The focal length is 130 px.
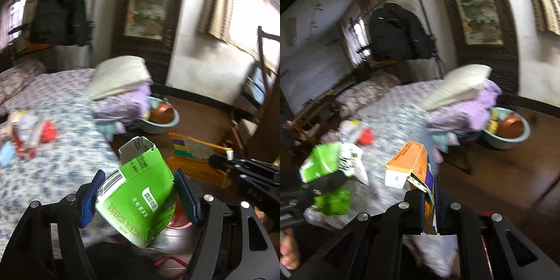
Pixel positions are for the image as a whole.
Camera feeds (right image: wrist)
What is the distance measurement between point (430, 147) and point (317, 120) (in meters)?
3.096

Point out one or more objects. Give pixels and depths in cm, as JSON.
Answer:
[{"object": "flattened orange box", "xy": [410, 163], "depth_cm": 9.4}]

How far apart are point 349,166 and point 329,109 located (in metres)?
3.754

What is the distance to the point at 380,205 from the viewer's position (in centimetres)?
23.6

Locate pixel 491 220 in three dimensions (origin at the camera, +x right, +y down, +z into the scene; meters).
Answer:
(0.041, 0.046, 0.058)

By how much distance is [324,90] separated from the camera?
2.555m

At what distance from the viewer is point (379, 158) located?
0.341 meters

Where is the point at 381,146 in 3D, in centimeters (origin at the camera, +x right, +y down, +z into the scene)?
(-11.5, 1.9, 38.1)

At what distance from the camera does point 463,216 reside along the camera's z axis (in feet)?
0.210

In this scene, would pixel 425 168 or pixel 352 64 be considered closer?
pixel 425 168

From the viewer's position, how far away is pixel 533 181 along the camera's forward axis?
1.831 feet

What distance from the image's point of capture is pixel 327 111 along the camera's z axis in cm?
286.8

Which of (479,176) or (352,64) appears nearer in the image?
(479,176)

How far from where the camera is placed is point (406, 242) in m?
0.205

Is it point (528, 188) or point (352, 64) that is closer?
point (528, 188)

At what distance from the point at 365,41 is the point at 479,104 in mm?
3132

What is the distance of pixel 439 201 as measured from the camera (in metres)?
0.082

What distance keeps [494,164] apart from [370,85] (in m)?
1.567
